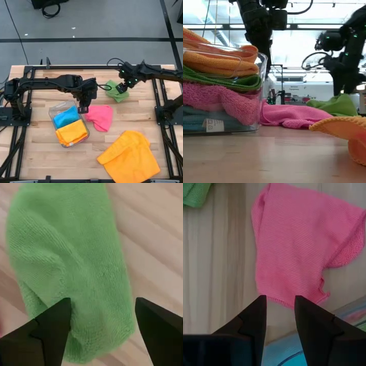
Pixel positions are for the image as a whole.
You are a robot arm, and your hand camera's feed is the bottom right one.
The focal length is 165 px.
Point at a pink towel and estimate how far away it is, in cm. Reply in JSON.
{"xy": [300, 254], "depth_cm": 21.4}
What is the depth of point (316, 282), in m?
0.221
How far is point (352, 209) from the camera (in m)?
0.239
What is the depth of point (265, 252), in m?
0.219
